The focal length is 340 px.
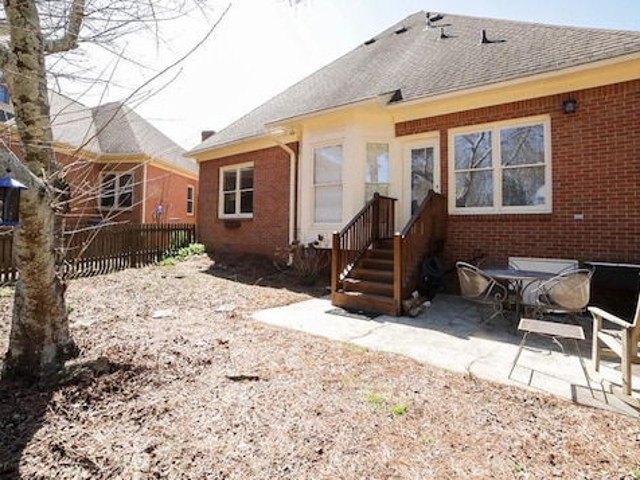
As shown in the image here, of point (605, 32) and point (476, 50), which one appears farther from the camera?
point (476, 50)

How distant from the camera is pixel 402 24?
1167cm

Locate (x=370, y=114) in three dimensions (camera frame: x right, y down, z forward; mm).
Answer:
(1159, -2902, 7778)

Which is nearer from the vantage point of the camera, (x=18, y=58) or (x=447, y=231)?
(x=18, y=58)

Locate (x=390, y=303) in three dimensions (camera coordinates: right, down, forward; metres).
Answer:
(1.17, 1.03, 5.75)

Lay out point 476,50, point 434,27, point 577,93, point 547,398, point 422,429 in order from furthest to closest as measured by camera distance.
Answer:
1. point 434,27
2. point 476,50
3. point 577,93
4. point 547,398
5. point 422,429

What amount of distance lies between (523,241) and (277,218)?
6.26 meters

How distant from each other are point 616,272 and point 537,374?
3315 mm

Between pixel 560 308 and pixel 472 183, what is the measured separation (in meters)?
3.35

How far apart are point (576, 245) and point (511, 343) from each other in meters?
2.89

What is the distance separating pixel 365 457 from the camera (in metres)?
2.23

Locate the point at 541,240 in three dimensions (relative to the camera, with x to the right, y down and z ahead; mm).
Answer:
(4064, -17, 6358)

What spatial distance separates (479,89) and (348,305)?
15.5 feet

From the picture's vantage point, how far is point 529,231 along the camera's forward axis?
21.2 feet

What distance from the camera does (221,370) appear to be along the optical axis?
3.49 meters

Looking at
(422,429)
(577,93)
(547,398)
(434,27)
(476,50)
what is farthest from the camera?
(434,27)

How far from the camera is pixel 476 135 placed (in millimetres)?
7016

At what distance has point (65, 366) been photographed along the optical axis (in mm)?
3218

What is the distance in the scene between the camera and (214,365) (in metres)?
3.62

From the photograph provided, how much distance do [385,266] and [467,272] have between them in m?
1.75

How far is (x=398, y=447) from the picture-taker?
7.70 feet

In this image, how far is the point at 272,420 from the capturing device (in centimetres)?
264

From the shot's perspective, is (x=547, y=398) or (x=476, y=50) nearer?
(x=547, y=398)
